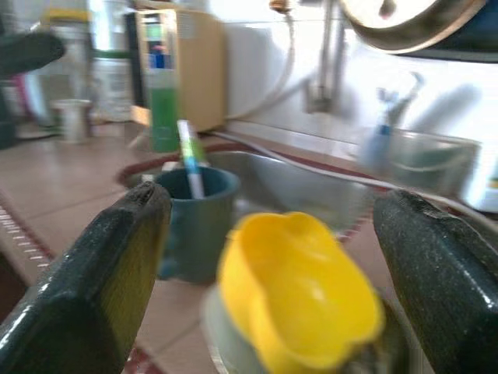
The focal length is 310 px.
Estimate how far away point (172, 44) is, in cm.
68.6
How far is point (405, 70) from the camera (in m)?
0.57
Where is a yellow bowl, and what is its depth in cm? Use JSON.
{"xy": [299, 300], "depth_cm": 22.7}
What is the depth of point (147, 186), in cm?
9.3
